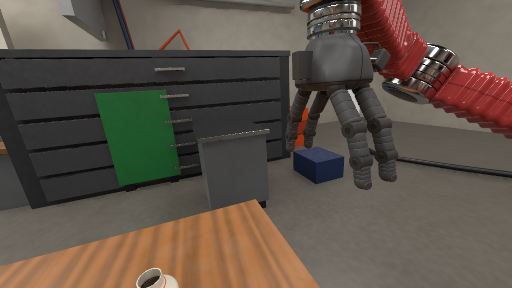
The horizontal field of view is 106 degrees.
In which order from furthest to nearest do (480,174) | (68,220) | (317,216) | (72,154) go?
(480,174), (72,154), (68,220), (317,216)

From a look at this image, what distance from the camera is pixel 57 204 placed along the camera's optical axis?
96.39 inches

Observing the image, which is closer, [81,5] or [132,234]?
[132,234]

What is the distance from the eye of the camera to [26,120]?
7.118 ft

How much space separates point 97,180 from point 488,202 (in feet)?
14.349

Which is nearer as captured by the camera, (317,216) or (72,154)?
(317,216)

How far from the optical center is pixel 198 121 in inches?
109.13

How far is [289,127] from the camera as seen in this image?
0.315 metres

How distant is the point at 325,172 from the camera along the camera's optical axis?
252.8 centimetres

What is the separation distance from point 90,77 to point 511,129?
10.180 feet

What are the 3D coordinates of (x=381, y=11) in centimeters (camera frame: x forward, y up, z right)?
(25.2, 17.1, 16.2)

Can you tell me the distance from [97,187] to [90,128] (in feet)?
2.515

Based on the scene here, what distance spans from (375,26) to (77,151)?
122.96 inches

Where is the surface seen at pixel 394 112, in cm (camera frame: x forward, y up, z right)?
(612.5, 98.9, 435.0)

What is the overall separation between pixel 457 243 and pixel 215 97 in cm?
285.6

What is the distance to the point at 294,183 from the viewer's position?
2.581 metres

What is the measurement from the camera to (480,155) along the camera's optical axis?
10.108 feet

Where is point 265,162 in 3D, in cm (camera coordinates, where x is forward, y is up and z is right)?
(194.4, -18.4, 9.5)

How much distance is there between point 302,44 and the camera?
18.679 feet

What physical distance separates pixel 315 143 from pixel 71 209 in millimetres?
4111

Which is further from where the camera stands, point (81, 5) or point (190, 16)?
point (190, 16)

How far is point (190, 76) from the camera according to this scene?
8.541ft

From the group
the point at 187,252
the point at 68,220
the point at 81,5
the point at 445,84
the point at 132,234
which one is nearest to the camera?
the point at 445,84
